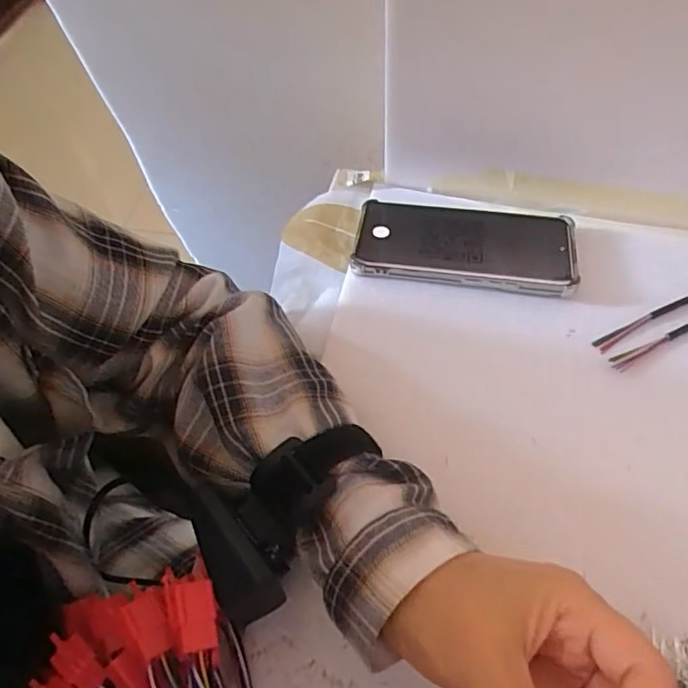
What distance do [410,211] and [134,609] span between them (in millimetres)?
332

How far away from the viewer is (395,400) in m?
0.368

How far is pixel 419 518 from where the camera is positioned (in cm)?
25.3

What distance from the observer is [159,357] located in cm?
33.1

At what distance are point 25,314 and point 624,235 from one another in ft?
1.349

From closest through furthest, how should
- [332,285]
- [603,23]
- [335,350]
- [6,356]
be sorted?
1. [6,356]
2. [603,23]
3. [335,350]
4. [332,285]

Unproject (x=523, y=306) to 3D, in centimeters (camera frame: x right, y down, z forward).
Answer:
(12.7, -2.6, 40.4)

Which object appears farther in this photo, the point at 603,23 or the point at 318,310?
the point at 318,310

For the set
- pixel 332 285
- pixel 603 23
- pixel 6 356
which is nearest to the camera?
pixel 6 356

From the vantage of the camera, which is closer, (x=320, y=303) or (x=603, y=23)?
(x=603, y=23)

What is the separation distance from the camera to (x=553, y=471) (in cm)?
34.2

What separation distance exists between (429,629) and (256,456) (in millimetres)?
117

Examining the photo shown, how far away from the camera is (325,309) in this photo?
414 mm

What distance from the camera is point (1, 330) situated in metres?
0.272

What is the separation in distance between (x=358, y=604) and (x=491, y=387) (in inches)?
7.21

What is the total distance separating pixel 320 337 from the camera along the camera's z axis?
394 millimetres

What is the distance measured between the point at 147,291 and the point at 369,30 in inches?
11.49

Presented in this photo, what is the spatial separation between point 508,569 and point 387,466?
0.073 meters

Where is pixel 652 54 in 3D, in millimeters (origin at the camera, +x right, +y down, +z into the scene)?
(179, -167, 330)

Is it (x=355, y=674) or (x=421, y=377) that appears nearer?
(x=355, y=674)

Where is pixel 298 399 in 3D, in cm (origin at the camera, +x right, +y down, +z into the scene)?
(-2.5, 3.0, 30.6)

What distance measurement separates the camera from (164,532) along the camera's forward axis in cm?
54.8

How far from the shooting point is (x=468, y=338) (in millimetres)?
392
